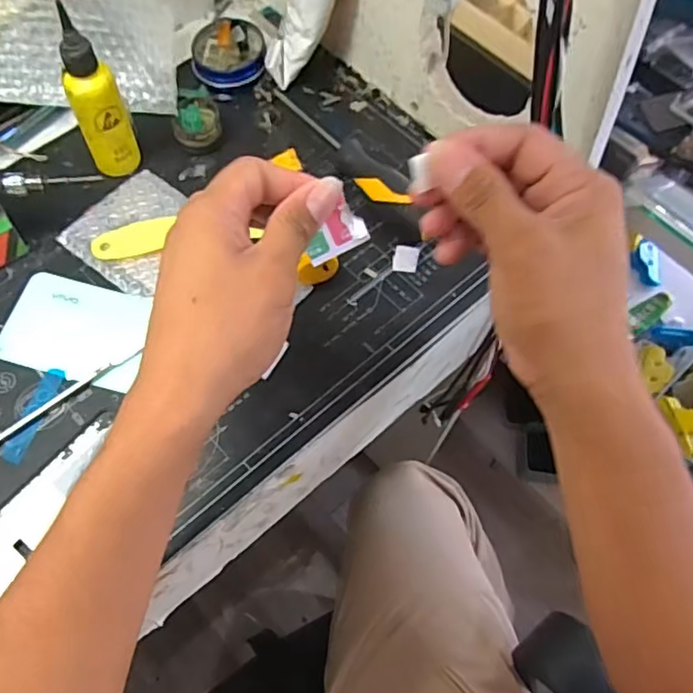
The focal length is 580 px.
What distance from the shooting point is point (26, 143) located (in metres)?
0.48

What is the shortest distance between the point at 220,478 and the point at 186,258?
15.5 cm

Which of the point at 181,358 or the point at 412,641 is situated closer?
the point at 181,358

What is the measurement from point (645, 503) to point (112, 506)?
10.12 inches

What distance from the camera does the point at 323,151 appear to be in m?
0.49

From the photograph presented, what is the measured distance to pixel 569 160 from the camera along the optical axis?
0.961ft

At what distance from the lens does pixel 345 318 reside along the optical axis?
421 mm

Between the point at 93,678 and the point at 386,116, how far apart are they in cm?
46.0

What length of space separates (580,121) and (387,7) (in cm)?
17.2

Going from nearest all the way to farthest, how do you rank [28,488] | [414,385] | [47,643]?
[47,643]
[28,488]
[414,385]

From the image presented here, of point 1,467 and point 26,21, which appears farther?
point 26,21

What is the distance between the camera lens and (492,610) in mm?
535

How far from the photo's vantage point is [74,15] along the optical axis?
18.94 inches

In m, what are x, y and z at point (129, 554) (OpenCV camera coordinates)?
(-0.100, 0.096, 0.246)

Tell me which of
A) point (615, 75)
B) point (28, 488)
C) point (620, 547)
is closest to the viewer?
point (620, 547)

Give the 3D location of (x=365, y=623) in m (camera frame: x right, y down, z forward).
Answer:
(0.018, 0.268, 0.523)

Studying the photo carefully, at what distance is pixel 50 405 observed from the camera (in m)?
0.37

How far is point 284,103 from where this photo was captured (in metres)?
0.50

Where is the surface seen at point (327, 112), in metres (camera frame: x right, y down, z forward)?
(-0.019, -0.189, 0.513)

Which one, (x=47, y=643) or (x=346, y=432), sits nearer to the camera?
(x=47, y=643)

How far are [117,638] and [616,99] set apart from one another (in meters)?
0.42

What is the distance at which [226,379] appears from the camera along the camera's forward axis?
0.26 metres

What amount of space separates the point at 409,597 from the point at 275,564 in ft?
2.01
